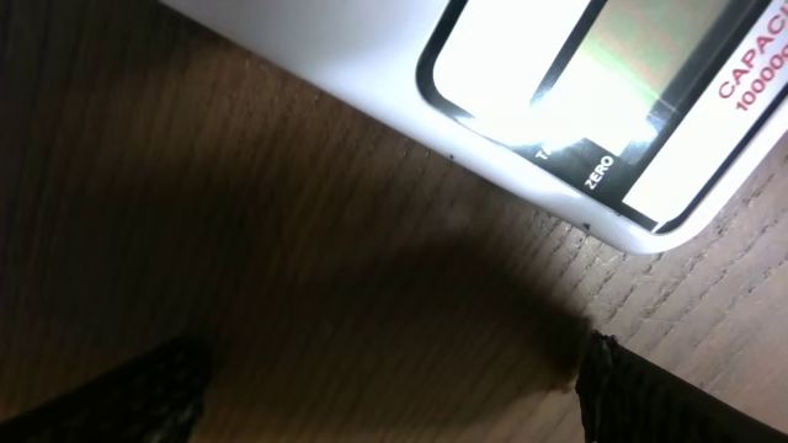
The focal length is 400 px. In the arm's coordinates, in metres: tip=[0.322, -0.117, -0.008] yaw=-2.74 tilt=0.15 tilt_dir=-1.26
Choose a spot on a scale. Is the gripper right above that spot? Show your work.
Scale: at (600, 100)
Where the gripper would land: (392, 358)
Error right in the picture ≈ 0.032 m
Error up in the picture ≈ 0.061 m
Picture right, in the arm's axes = (cos(yaw), sin(yaw)) = (cos(-2.74), sin(-2.74)) = (-0.920, -0.391)
Picture up, in the arm's axes = (-sin(yaw), cos(yaw)) = (0.391, -0.920)
Move = error right × picture right + error up × picture up = 0.032 × (-0.920, -0.391) + 0.061 × (0.391, -0.920) = (-0.006, -0.069) m
Target = tip + move = (0.322, -0.117) + (-0.006, -0.069) = (0.316, -0.186) m
Length of the move = √((-0.006)² + (-0.069)²) = 0.069 m
Lined up (within 0.02 m)? 0.069 ≥ 0.02, so no
